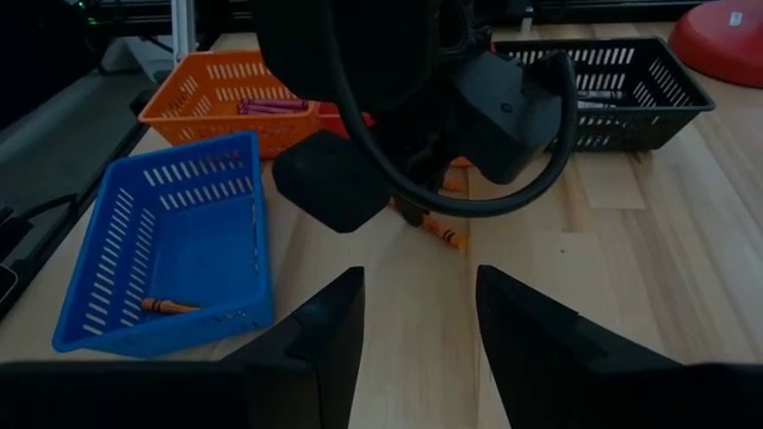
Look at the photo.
Operator: How far must you still advance to be level with the brown-orange crayon seen at [168, 305]?
Robot: about 12.8 cm
Operator: How far left or right of the fingertips is the brown-orange crayon seen at [168, 305]?
Robot: 15.9 cm left
Operator: Which way, up or down in its own camera frame, should the end effector shift to point directly at the brown-orange crayon seen at [168, 305]?
Robot: down
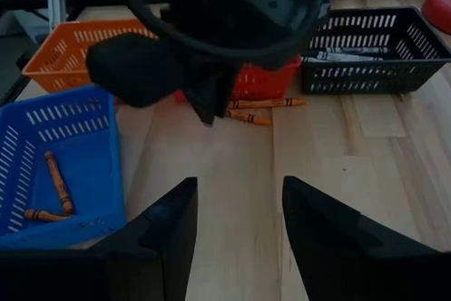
Operator: How far must you still advance to be level with the red basket seen at [260, 81]?
Robot: about 22.4 cm
Operator: How far left or right of the fingertips is the red basket seen at [260, 81]?
Robot: 4.0 cm right
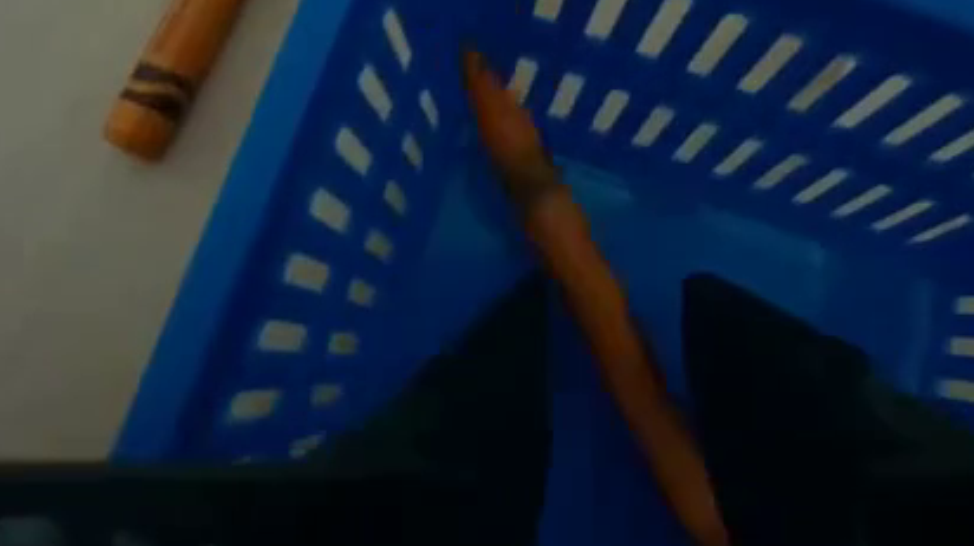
Operator: How far must you still advance to be level with the orange-brown crayon seen at [589, 306]?
Robot: about 0.5 cm
Operator: How far left or right of the fingertips is the orange-brown crayon seen at [589, 306]?
Robot: 0.6 cm left
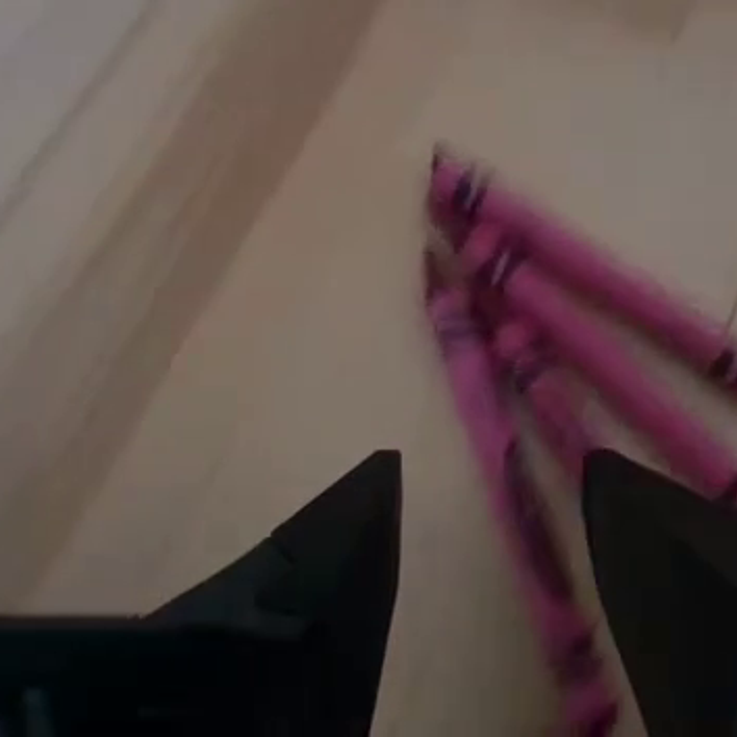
Operator: How far must you still advance to be level with the pink crayons seen at [606, 363]?
Robot: about 2.4 cm
Operator: How far left or right of the fingertips is the pink crayons seen at [606, 363]?
Robot: 2.1 cm right
